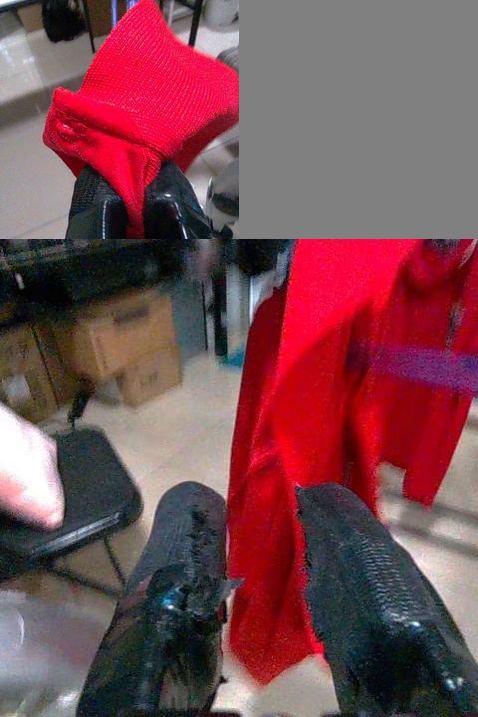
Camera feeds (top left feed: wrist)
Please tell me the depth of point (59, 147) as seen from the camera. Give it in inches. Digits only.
3.1
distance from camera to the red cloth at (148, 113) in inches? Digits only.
2.7
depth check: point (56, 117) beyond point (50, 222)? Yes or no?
No
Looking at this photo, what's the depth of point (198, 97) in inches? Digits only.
2.9
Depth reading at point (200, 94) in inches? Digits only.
3.0
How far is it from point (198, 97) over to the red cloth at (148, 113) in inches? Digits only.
0.7
